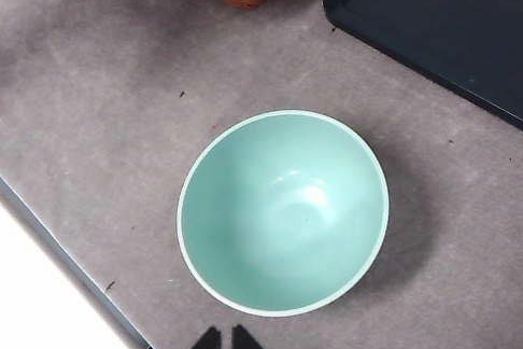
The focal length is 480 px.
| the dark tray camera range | 312 millimetres |
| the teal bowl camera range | 323 millimetres |
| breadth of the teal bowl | 118 millimetres |
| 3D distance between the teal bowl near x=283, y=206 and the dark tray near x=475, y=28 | 166 millimetres |
